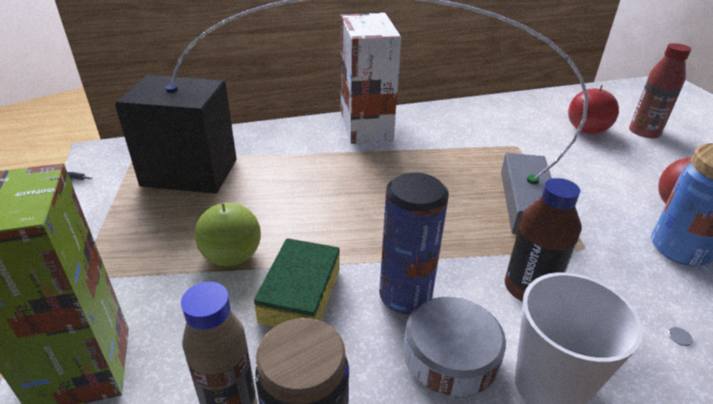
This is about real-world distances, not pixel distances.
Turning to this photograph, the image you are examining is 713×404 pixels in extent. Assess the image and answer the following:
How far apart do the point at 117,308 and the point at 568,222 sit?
40.3cm

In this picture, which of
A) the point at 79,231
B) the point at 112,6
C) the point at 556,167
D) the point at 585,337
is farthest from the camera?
the point at 112,6

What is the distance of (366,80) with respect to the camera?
0.684 m

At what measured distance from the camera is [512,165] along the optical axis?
641 millimetres

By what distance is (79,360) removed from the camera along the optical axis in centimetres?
38.1

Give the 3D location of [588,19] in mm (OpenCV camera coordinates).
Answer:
(495, -389, 1087)

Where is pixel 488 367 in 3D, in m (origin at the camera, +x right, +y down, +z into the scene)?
(0.106, 0.132, 0.407)

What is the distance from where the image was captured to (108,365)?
1.292 ft

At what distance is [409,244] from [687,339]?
0.279 meters

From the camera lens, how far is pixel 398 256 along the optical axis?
44.6 centimetres

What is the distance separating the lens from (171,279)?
523mm

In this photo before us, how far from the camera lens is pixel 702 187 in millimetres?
500

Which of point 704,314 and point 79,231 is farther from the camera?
point 704,314

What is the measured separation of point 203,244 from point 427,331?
23.5 cm

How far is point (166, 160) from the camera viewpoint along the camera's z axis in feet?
2.018

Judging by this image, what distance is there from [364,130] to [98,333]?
0.453 meters

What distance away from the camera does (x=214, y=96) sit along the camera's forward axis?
600 mm

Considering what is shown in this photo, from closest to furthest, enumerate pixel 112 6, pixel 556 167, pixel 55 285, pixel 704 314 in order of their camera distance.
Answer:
pixel 55 285
pixel 704 314
pixel 556 167
pixel 112 6

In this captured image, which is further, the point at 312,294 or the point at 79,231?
the point at 312,294

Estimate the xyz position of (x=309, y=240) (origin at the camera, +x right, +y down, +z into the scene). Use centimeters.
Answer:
(-5.3, 4.3, 57.3)

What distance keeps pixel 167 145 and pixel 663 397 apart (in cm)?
56.1

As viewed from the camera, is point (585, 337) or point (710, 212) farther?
point (710, 212)

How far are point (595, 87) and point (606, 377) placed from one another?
689 millimetres
